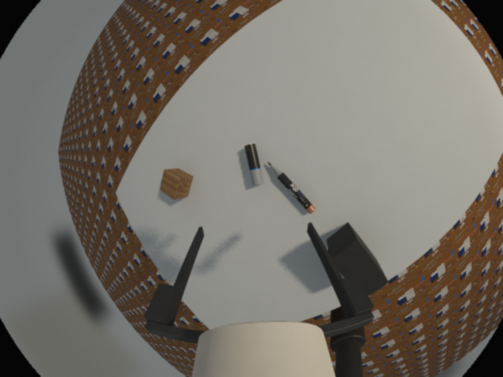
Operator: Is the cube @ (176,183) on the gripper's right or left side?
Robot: Left, no doubt.
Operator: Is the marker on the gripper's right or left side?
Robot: Right, no doubt.
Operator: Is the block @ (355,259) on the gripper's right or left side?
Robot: Right, no doubt.
